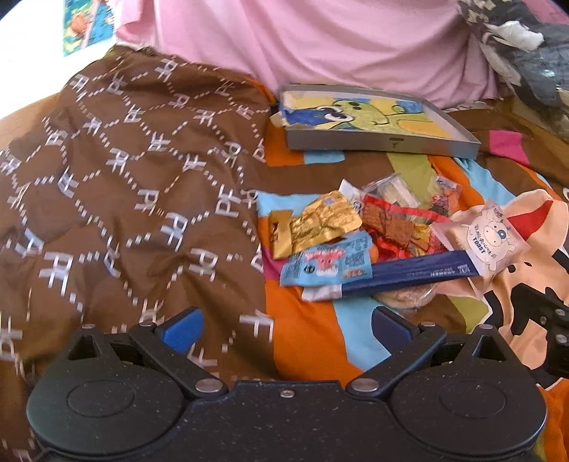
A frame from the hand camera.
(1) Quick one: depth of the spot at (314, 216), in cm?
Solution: 29.4 cm.
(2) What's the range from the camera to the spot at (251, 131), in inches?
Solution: 14.2 in.
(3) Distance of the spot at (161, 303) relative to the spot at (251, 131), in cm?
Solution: 27.4 cm.
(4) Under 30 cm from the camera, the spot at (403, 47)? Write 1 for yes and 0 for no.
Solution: 0
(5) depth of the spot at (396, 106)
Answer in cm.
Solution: 51.6 cm.
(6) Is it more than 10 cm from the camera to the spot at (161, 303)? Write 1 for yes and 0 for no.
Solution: 1
